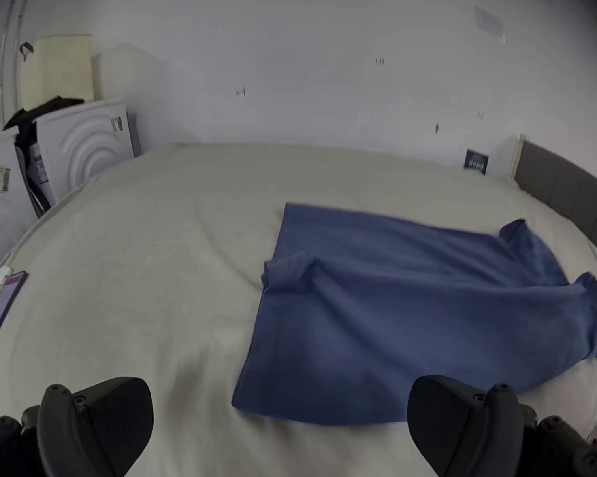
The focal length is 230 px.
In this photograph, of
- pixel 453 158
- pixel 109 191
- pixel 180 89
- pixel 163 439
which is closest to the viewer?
pixel 163 439

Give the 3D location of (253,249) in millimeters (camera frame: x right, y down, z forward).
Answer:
(-56, 14, 283)

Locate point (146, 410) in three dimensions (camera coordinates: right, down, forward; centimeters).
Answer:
(-5.7, 6.4, 5.7)

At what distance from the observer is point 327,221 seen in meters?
0.34

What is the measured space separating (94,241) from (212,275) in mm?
260

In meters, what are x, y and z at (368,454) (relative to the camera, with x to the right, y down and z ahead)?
(0.051, 0.142, 0.103)

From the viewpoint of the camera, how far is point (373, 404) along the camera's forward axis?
0.439 feet

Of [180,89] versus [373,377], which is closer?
[373,377]

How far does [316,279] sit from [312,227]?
0.11 m

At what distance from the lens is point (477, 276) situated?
0.844 ft

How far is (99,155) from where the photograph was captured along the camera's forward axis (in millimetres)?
726

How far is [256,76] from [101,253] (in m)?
1.03

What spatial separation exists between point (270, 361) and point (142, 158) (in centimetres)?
98.9

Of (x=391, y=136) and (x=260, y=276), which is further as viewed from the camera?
(x=391, y=136)

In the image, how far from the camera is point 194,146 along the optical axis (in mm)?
920

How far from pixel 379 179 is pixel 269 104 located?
2.418ft

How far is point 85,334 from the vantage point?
0.15 m

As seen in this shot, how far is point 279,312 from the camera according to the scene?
0.20 metres

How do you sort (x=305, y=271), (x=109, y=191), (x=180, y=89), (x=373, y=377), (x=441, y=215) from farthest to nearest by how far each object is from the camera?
(x=180, y=89) > (x=109, y=191) > (x=441, y=215) > (x=305, y=271) > (x=373, y=377)

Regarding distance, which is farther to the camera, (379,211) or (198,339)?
(379,211)

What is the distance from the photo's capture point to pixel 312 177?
20.85 inches

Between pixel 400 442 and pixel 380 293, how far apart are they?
14.8cm

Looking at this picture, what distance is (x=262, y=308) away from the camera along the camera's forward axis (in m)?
0.21
